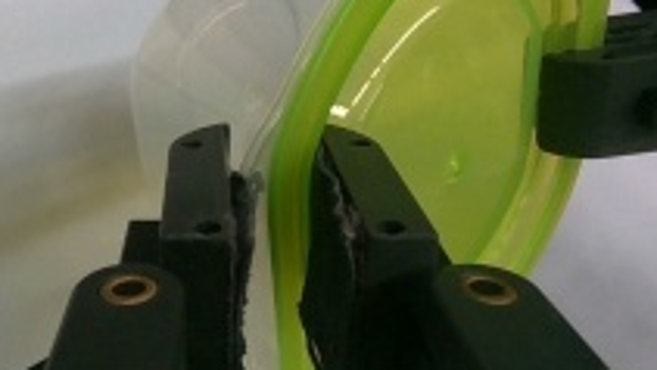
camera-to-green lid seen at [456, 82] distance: 15 cm
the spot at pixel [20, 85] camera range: 18 cm
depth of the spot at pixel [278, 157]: 10 cm
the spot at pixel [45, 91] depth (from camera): 19 cm
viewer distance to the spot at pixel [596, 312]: 29 cm
